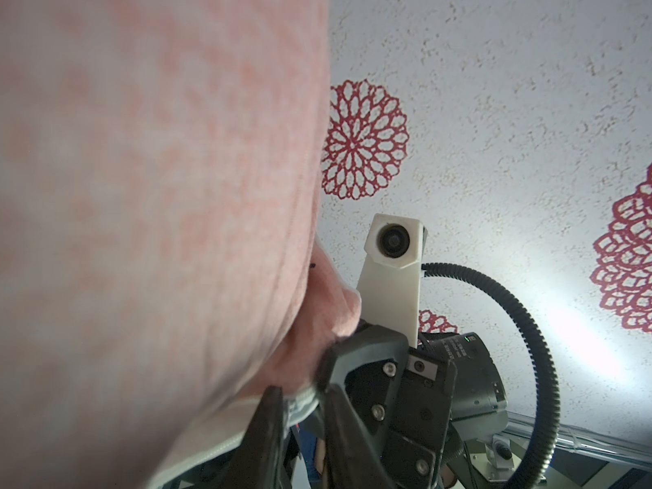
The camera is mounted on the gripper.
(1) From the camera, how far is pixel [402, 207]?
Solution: 470 mm.
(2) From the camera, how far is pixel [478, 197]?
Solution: 450 mm.
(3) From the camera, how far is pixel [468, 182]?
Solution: 443 mm.
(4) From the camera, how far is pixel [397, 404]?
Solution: 156 mm.
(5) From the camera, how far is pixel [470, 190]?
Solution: 447 mm.
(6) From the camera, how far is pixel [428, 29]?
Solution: 371 mm.
